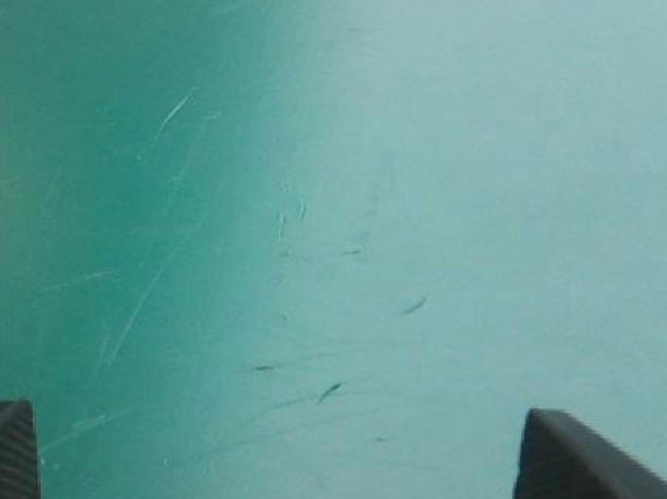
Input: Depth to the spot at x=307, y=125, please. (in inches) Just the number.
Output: 9.8
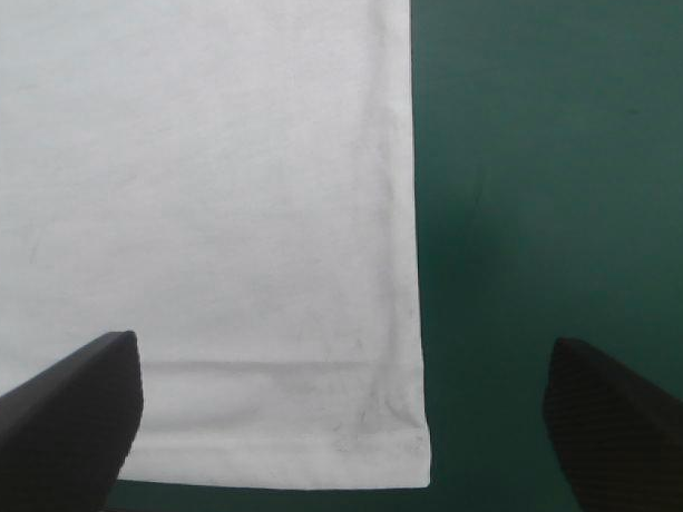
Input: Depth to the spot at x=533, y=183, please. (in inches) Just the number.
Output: 8.2
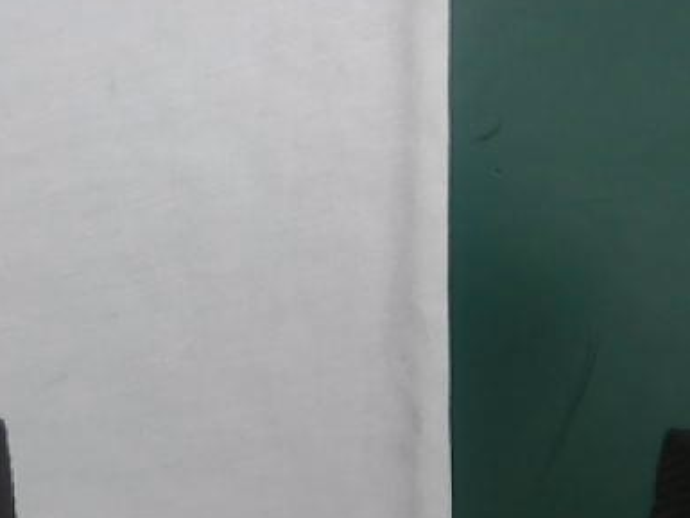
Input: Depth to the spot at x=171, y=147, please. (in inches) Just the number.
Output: 9.7
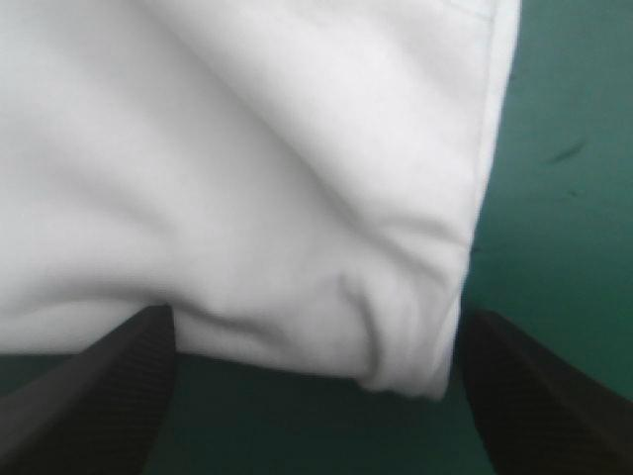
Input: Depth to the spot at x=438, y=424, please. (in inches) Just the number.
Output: 5.5
